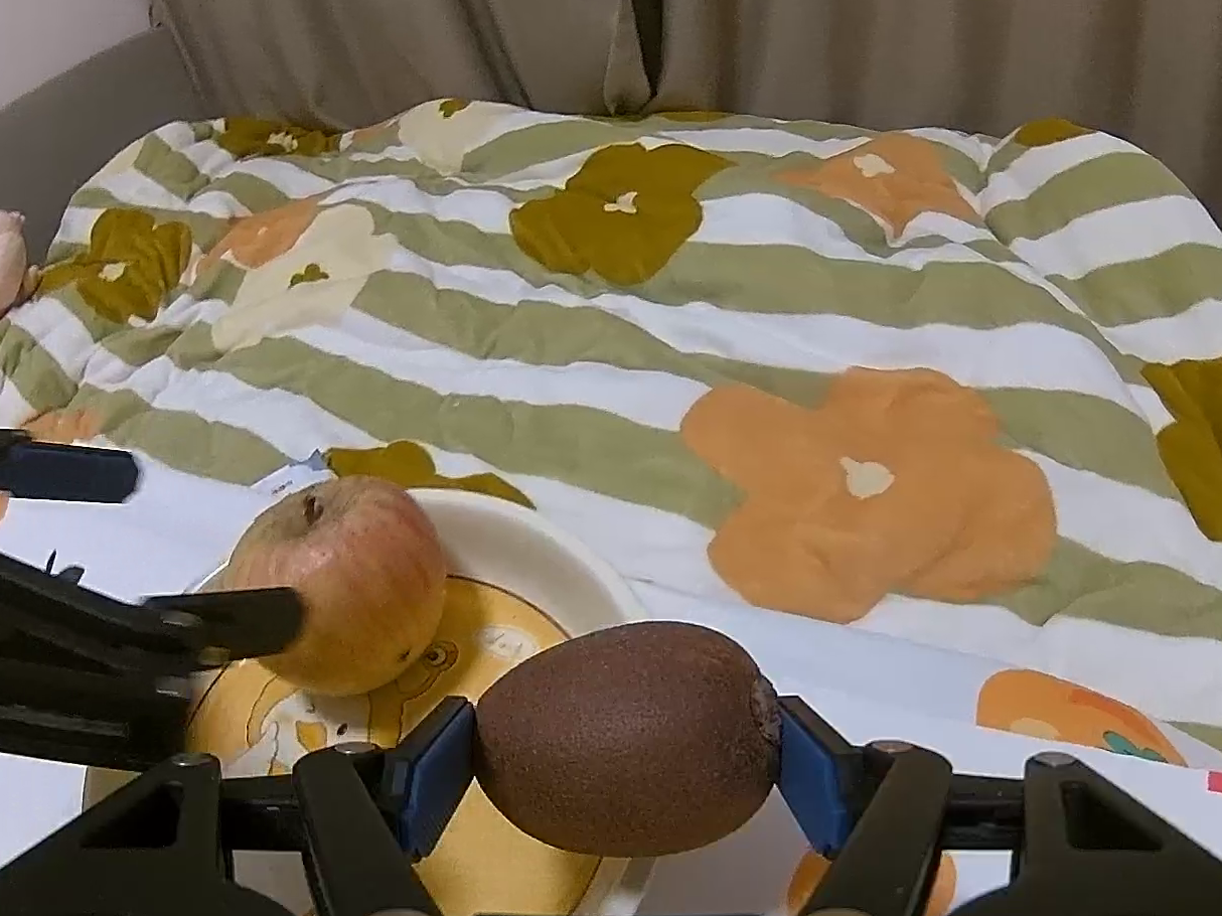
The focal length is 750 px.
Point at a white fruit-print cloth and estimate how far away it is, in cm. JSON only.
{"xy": [1108, 720], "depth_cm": 22.0}
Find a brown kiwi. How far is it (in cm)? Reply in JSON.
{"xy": [626, 736], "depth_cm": 11.9}
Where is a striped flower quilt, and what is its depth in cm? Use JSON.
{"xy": [706, 338], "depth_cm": 64.4}
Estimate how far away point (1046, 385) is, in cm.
51.0
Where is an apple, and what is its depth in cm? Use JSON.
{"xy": [348, 583], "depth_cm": 20.6}
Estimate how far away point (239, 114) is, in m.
1.338
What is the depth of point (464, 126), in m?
1.045
